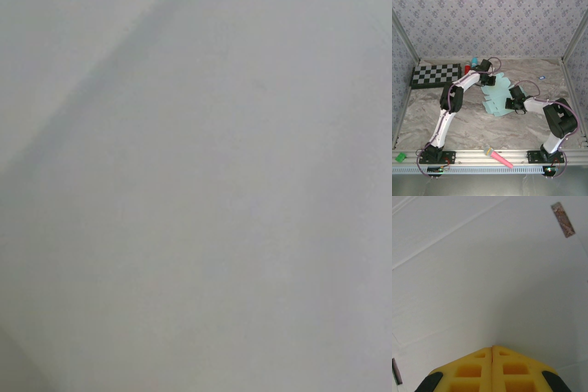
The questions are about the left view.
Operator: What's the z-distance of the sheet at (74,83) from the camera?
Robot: 0.09 meters
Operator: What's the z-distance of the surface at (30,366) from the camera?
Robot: 0.09 meters
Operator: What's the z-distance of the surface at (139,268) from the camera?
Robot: 0.10 meters
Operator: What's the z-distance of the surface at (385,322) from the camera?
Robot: 0.12 meters
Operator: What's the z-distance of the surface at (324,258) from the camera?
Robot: 0.11 meters
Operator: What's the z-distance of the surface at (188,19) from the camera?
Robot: 0.10 meters
